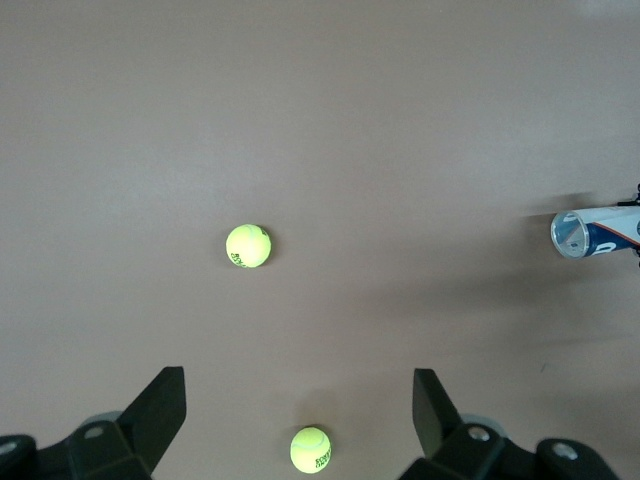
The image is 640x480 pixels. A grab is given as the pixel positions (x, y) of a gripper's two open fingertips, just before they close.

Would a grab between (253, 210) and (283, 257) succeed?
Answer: No

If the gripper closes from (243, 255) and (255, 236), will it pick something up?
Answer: No

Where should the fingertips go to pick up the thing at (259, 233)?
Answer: [[235, 221], [264, 268]]

